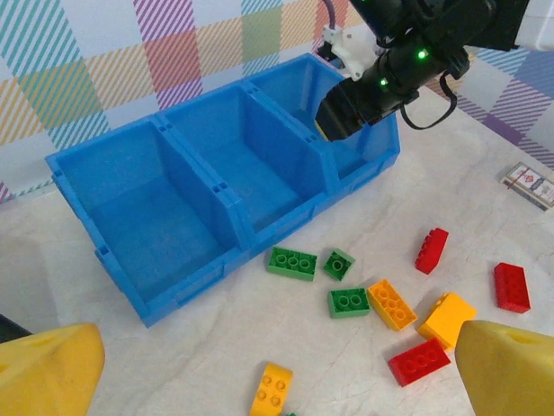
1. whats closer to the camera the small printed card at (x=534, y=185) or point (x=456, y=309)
point (x=456, y=309)
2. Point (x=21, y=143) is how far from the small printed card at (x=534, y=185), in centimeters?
82.8 centimeters
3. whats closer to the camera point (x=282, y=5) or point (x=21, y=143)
point (x=21, y=143)
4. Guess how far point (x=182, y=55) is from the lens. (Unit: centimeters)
57.4 centimeters
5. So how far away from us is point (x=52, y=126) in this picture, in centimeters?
52.0 centimeters
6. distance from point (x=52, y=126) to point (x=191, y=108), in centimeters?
20.8 centimeters
